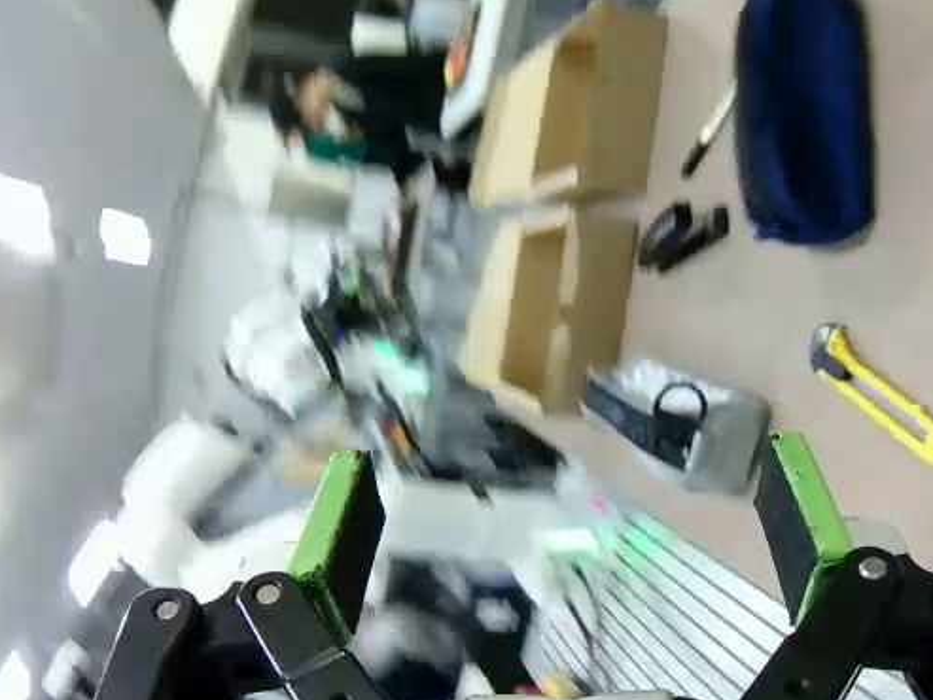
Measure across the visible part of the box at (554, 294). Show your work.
Actual size ≈ 24.2 cm
Endpoints: (525, 409), (575, 211)
Apparent size = √((575 - 525)² + (409 - 211)²) = 204 px
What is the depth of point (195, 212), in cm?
556.0
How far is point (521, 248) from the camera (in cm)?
93.9
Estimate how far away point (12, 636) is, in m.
2.518
